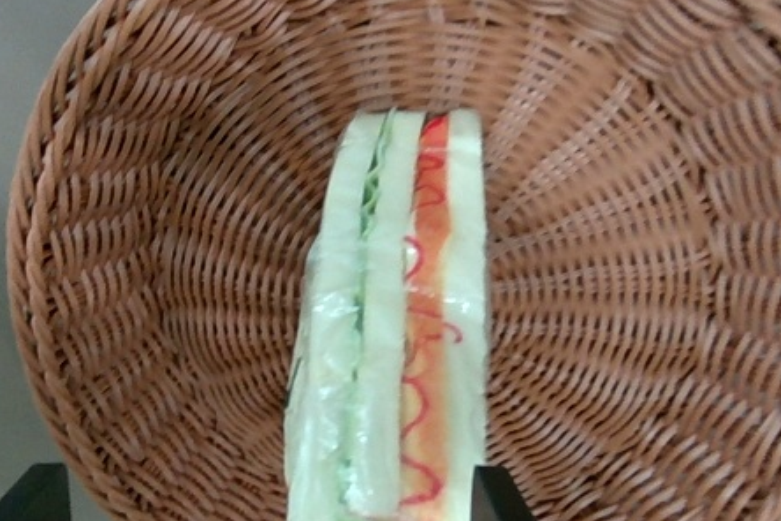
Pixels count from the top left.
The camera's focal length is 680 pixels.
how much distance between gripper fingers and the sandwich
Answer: Around 1.6 inches, I'd say.
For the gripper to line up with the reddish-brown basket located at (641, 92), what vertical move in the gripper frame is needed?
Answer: Nudge it 3.8 inches up.
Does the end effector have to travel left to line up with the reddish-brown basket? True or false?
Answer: False.
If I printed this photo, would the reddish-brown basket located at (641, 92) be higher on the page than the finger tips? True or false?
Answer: True.
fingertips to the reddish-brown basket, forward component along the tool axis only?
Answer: That'd be 3.6 inches.
